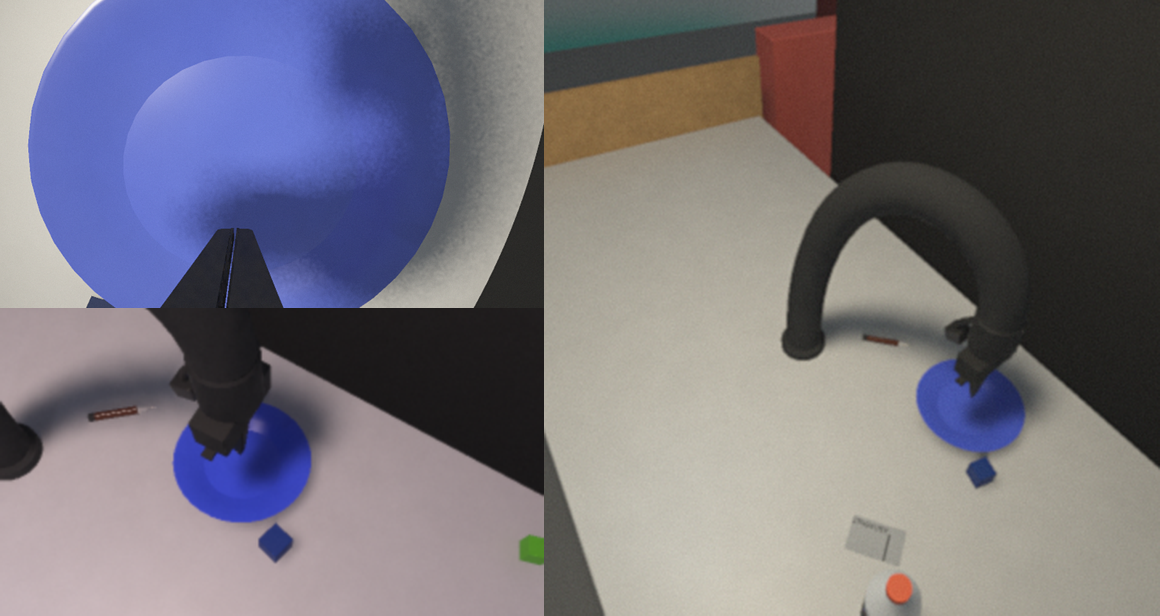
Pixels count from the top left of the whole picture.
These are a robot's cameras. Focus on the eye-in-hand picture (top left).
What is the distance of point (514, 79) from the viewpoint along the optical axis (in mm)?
158

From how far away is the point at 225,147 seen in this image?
14.8 cm

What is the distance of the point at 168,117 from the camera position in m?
0.140

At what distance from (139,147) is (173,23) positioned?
0.192ft

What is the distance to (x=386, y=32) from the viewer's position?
4.86 inches

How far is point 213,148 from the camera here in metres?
0.147

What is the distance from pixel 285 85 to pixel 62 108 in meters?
0.099

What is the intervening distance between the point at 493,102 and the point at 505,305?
1.783ft

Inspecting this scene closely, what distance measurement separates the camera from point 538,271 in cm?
40.4

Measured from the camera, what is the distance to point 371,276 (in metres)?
0.168

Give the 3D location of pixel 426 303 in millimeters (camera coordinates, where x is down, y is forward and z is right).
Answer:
(114, 210, 116)

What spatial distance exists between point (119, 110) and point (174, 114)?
0.083 ft

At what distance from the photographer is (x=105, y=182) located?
143 millimetres

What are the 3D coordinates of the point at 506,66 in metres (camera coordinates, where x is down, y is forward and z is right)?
(-0.051, 0.155, 0.139)

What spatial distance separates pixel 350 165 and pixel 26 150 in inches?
6.69

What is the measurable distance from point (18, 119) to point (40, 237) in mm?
72

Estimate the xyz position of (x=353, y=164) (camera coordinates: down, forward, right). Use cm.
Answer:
(0.5, 15.8, 4.1)

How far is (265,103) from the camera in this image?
143 millimetres
